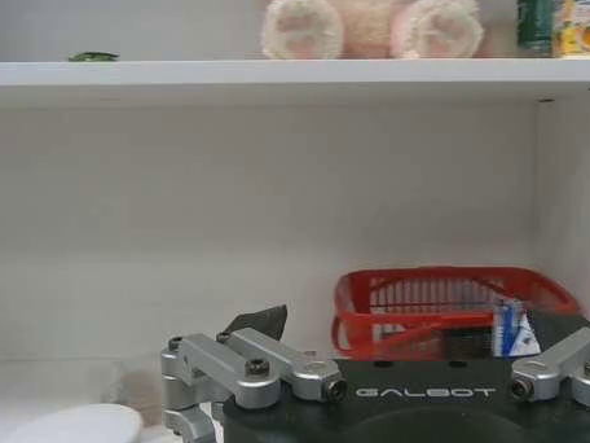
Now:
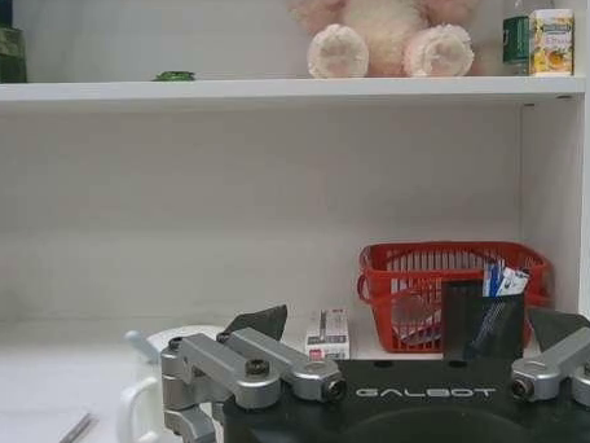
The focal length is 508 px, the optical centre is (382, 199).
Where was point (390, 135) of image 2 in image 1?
[375, 137]
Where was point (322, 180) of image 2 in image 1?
[292, 192]
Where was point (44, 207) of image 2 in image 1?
out of view
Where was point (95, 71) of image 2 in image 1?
[9, 56]
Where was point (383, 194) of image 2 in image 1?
[367, 209]
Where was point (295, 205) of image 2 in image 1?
[259, 222]
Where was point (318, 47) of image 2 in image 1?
[274, 17]
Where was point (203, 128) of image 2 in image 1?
[145, 128]
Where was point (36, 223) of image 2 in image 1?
out of view
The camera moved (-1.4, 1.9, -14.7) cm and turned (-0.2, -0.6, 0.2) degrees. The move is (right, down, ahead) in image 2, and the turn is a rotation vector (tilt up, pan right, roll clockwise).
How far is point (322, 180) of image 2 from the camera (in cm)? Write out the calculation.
In image 1: (292, 192)
Lens distortion: small
With the camera's turn undone = (292, 192) rotated by (0.2, 0.6, -0.2) degrees = (297, 191)
Parallax in x = 297 - 322 = -25 px
Pixels from centre = 297 - 382 = -85 px
Depth = (focal length * move right - pixels from centre * move ahead) / parallax = (508 * (-1.4) - (-85) * (-14.7)) / (-25) = (-711.2 - 1249.5) / (-25) = -1960.7 / (-25) = 78.4 cm
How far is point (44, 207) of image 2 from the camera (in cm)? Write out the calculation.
In image 1: out of view, so can't triangulate
Depth by eye ≈ 79.6 cm
